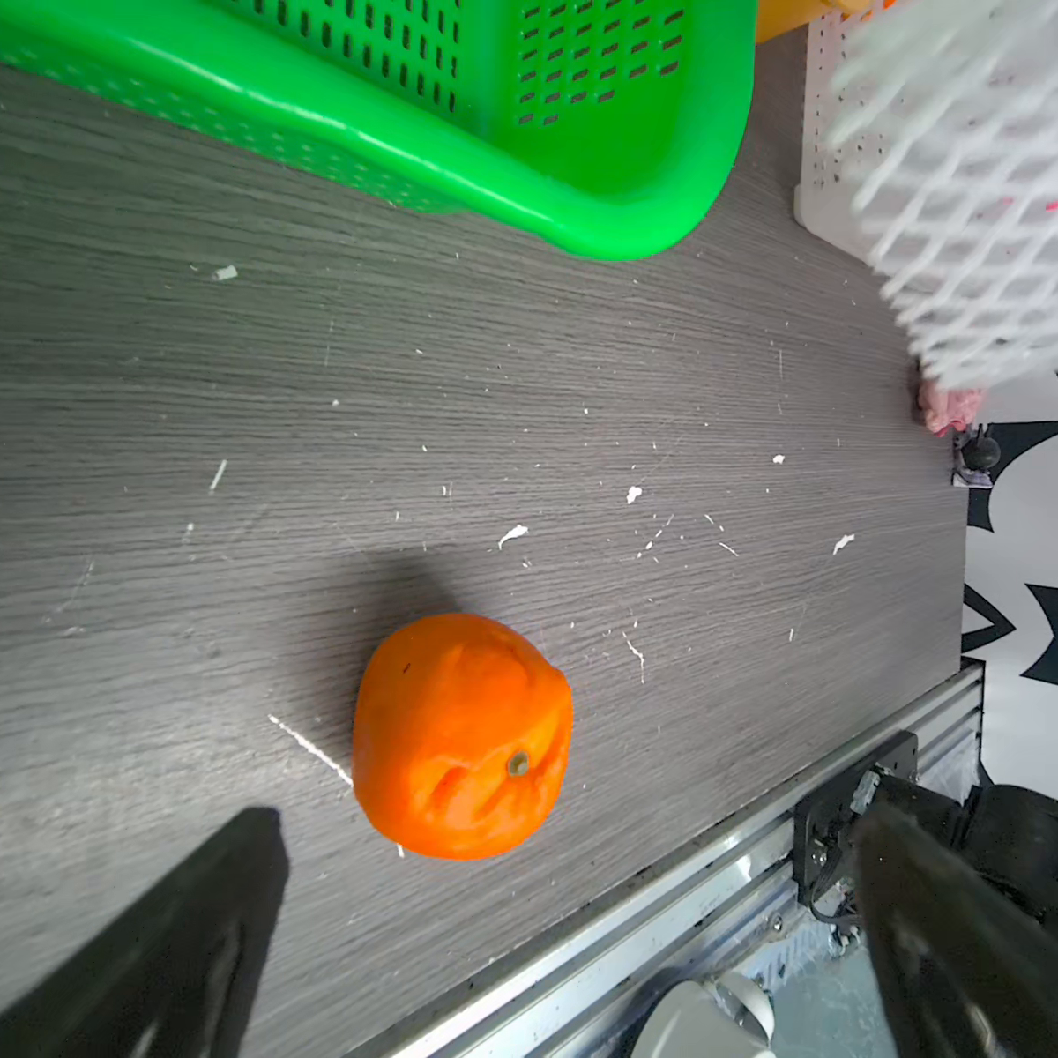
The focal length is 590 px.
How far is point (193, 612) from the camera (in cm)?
17.7
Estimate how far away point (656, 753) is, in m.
0.32
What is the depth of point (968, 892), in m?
0.07
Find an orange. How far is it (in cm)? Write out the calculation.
Location: (464, 703)
Opposite edges: (354, 722), (568, 751)
Span in the image = √((568 − 354)² + (751 − 722)²) = 216 px
Physical span ≈ 6.7 cm
Distance = focal length × physical span ÷ span in the image = 590 × 6.7 ÷ 216 = 18.3 cm
